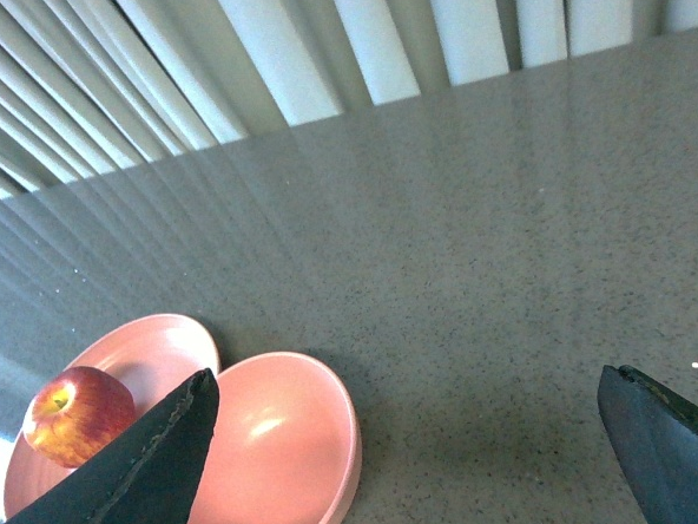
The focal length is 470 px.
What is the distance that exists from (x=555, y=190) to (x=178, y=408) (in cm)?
39.1

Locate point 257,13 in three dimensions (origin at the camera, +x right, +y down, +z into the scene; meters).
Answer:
(-0.103, -0.279, 0.533)

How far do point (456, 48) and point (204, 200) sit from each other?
359 mm

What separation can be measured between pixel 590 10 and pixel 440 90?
172 millimetres

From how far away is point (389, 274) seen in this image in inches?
16.09

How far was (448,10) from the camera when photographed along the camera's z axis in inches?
19.95

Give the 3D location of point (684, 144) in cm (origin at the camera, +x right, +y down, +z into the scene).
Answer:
(27.6, -9.6, 38.1)

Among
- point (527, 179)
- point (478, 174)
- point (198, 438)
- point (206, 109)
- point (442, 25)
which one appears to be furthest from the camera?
point (206, 109)

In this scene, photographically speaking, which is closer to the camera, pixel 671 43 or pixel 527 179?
pixel 527 179

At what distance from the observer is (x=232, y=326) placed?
44.0 centimetres

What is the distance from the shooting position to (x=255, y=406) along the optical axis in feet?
1.11

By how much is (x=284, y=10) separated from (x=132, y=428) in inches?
21.72

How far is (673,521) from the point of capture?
7.8cm

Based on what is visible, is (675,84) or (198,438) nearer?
(198,438)

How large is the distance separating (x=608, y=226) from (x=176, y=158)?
1.982ft

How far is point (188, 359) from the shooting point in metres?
0.42

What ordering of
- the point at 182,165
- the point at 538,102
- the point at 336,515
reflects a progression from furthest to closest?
1. the point at 182,165
2. the point at 538,102
3. the point at 336,515

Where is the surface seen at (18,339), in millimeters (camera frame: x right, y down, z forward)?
(-403, 94, 570)

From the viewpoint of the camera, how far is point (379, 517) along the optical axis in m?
0.28

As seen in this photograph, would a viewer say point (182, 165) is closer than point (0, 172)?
Yes

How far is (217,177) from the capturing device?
63.7 cm

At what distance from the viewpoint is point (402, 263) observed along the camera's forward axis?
41.2cm
